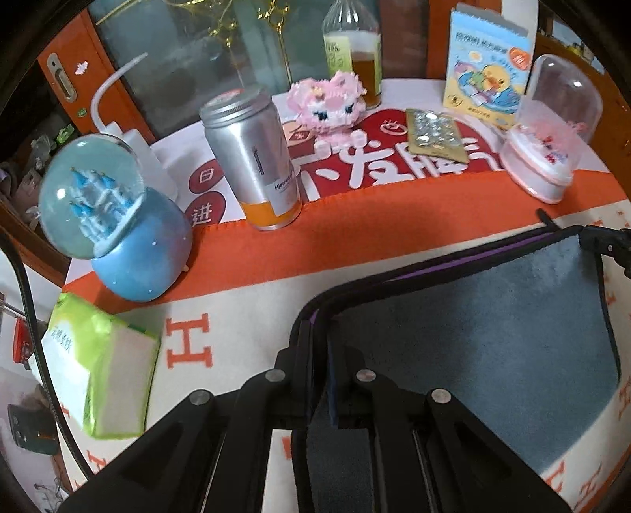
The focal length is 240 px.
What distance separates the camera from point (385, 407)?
0.201ft

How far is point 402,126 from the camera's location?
0.258 metres

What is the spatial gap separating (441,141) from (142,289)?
34.4 centimetres

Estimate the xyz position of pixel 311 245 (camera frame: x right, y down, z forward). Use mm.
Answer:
(-2, -17, 192)

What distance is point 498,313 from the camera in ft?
0.425

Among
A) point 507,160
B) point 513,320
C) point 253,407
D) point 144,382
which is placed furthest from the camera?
point 507,160

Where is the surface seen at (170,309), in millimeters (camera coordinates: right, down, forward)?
(-126, 37, 184)

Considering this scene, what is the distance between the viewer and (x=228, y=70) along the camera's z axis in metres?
0.335

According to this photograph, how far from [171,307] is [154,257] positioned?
0.048m

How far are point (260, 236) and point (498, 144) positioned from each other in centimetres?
33.6

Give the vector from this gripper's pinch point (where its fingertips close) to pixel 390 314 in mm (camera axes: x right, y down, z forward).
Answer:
(48, -5, 14)

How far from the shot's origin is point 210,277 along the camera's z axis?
193 millimetres

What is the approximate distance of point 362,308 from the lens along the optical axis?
0.487 feet

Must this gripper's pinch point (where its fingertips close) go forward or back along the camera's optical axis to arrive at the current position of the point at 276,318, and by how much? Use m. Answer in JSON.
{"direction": "forward", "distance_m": 0.038}

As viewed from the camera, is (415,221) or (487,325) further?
(415,221)

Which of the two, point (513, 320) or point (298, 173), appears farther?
point (298, 173)

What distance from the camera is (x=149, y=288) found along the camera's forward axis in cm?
16.9

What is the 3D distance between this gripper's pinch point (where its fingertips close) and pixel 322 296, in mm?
37

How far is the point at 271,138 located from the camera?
5.71 inches

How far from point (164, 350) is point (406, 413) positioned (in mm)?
190

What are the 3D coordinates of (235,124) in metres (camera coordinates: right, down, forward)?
(-0.048, -0.088, 0.126)

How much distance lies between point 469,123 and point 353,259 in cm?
29.6

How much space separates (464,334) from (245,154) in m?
0.184

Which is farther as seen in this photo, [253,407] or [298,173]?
[298,173]

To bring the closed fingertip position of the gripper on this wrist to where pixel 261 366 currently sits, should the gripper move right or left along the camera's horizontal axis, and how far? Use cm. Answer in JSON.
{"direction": "left", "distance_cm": 3.6}

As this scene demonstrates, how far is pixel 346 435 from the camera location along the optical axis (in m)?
0.113

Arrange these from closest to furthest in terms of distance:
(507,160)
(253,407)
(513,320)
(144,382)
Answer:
(253,407), (513,320), (144,382), (507,160)
